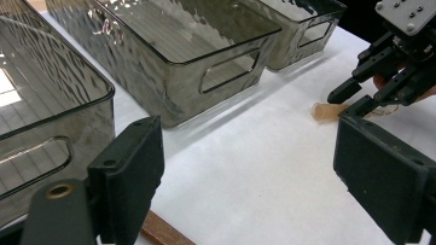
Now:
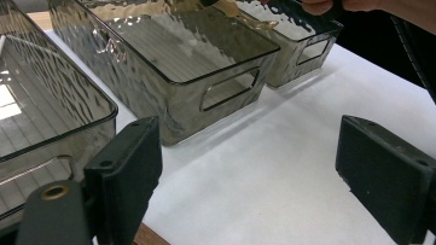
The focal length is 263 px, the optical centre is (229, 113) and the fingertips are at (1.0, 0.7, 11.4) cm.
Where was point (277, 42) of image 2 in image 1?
[278, 23]
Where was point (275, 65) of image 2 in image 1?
[276, 47]
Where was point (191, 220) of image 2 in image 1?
[192, 202]
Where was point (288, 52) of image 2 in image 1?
[289, 34]
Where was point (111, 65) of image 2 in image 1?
[108, 47]
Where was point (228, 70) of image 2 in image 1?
[228, 51]
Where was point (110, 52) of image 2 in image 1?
[107, 33]
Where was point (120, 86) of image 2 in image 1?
[117, 68]
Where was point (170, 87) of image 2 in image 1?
[169, 68]
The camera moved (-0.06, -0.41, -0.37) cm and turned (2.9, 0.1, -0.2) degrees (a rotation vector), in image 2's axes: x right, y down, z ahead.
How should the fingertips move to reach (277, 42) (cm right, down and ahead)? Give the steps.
Same point in image 1: (278, 23)
Lens distortion: small
With the camera's turn undone = (278, 23) rotated by (-2.9, -0.1, 0.2) degrees = (277, 38)
Disparity in y = 38 - 42 = -4 px, too small to triangulate
Depth by eye ≈ 33.4 cm
Right of the camera = (x - centre x) × depth / focal length = (277 - 229) × 33.4 / 263 = 6.1 cm
Down from the camera = (y - centre y) × depth / focal length = (42 - 113) × 33.4 / 263 = -9.0 cm
Offset = (right, down, depth) - fingertips = (6.1, -9.0, 33.4) - (1.0, 0.7, 11.4) = (5.1, -9.7, 22.0) cm
Between the fingers? no
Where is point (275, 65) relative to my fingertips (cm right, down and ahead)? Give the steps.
Same point in image 1: (276, 47)
Lens distortion: small
With the camera's turn undone = (276, 47) rotated by (-2.9, -0.1, 0.2) degrees = (275, 61)
Disparity in y = 61 - 65 = -4 px, too small to triangulate
Depth by eye ≈ 35.2 cm
Right of the camera ≈ 6.3 cm
Down from the camera ≈ -6.5 cm
Offset = (right, down, depth) - fingertips = (6.3, -6.5, 35.2) - (1.0, 0.7, 11.4) = (5.3, -7.2, 23.8) cm
Between the fingers? no
